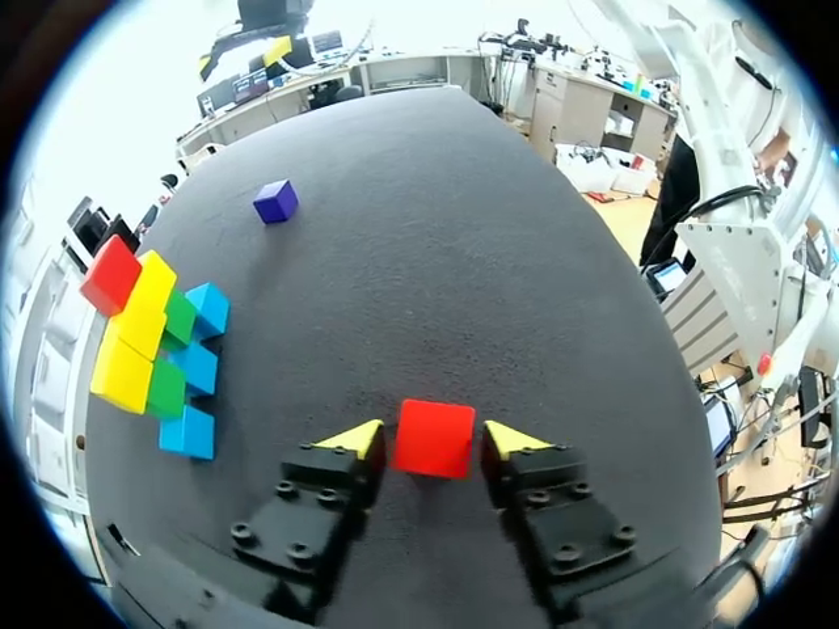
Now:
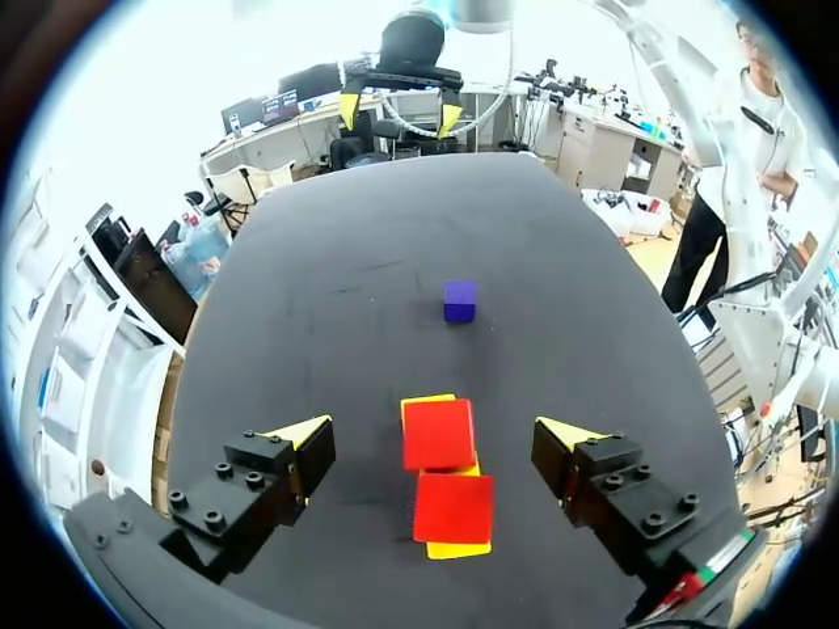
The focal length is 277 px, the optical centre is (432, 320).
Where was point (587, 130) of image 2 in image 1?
[559, 84]
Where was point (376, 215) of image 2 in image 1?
[266, 155]
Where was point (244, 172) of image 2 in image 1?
[212, 150]
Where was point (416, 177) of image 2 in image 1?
[319, 119]
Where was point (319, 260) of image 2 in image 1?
[208, 200]
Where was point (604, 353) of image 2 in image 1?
[442, 236]
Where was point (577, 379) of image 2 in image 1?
[382, 265]
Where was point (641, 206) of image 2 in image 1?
[624, 163]
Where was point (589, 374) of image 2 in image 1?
[404, 259]
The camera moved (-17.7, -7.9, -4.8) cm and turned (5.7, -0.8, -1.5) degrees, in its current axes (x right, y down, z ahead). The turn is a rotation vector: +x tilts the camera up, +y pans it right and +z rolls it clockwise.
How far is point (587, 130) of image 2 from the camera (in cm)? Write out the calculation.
Same point in image 1: (559, 84)
Lens distortion: too large to triangulate
Depth by eye ~ 127.7 cm
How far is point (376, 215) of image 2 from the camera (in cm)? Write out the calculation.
Same point in image 1: (266, 155)
Lens distortion: too large to triangulate
Depth by eye ~ 42.0 cm
